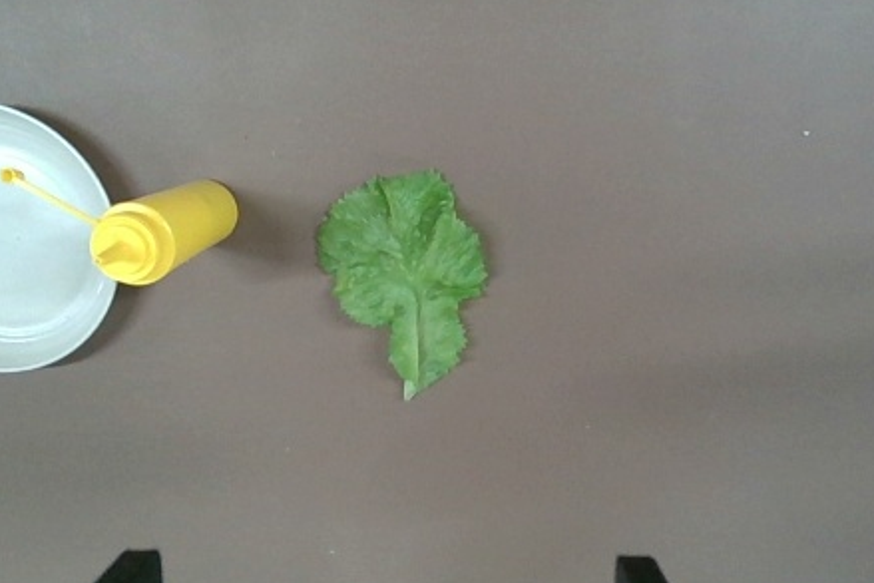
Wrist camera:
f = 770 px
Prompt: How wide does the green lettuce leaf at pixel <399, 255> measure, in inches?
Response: 4.3 inches

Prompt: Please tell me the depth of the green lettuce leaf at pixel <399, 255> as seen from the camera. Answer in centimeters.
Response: 56.0 centimeters

